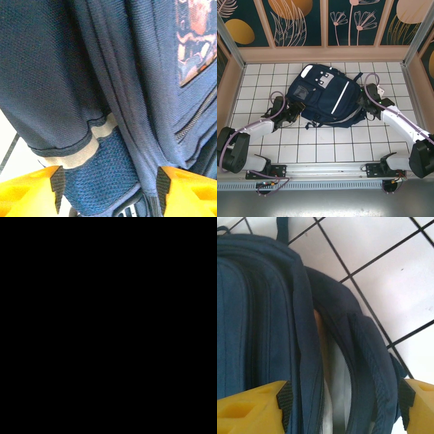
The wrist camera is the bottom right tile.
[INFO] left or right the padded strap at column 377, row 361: right
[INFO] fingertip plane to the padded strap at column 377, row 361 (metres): 0.06
